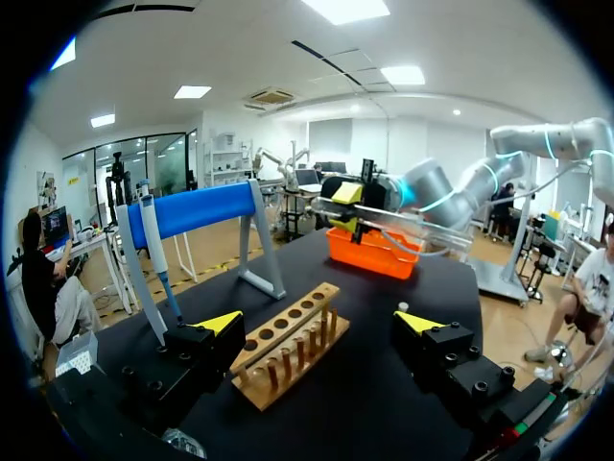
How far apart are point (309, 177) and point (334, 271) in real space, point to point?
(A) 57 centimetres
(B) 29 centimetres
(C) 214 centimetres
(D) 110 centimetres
C
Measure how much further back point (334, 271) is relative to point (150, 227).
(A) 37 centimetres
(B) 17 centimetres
A
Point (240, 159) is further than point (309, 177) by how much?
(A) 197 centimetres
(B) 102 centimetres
A
